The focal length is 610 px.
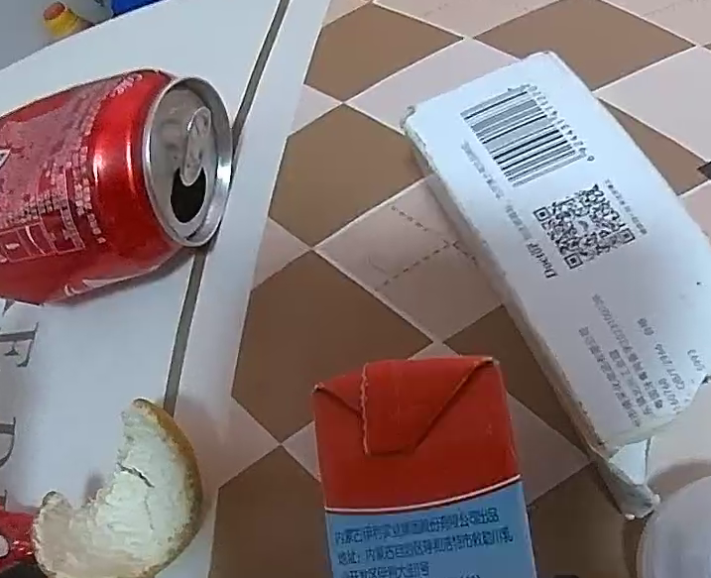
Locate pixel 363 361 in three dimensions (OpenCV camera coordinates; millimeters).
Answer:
(2, 19, 162)

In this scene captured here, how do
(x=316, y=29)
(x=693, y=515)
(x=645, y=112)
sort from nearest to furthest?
(x=693, y=515) → (x=645, y=112) → (x=316, y=29)

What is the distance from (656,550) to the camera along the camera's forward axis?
4.25 inches

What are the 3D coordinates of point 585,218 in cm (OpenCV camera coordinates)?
(4.8, -1.6, 12.4)

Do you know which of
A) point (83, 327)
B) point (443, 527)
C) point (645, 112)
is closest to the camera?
point (443, 527)

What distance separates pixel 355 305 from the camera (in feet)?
0.556

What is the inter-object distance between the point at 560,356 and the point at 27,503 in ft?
0.580

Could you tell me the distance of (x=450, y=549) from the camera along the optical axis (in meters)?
0.085

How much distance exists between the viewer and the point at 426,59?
0.204 m

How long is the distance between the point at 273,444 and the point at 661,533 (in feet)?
0.329

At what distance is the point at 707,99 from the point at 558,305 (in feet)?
0.356

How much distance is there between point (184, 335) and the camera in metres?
0.184

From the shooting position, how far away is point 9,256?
17.0 cm

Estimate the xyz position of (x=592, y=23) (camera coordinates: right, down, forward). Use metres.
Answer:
(0.078, -0.099, 0.193)

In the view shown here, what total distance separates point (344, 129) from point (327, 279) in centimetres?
5.6

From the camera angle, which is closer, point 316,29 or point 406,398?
point 406,398

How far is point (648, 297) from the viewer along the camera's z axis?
112 mm

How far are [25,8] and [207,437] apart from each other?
930 mm

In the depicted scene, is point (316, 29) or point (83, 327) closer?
point (83, 327)

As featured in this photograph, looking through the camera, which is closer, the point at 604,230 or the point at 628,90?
the point at 604,230

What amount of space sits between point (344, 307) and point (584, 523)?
0.280ft

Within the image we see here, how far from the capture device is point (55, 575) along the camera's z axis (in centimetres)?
13.4

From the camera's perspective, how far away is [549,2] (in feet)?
0.664
